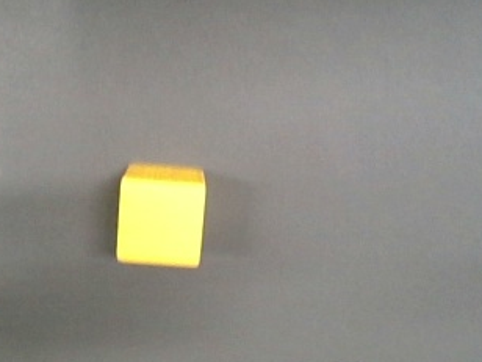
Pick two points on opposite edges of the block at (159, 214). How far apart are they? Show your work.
Physical span ≈ 5.0 cm
Edge pixels: (120, 212), (204, 218)
Apparent span = √((204 - 120)² + (218 - 212)²) = 84 px
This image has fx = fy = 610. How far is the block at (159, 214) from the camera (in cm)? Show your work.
Distance from the camera = focal length · physical span / apparent span = 610 · 5.0 / 84 = 36.3 cm
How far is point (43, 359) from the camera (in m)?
0.425
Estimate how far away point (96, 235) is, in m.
0.410
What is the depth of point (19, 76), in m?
0.391
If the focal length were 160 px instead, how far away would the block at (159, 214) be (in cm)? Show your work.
Distance from the camera = focal length · physical span / apparent span = 160 · 5.0 / 84 = 9.5 cm
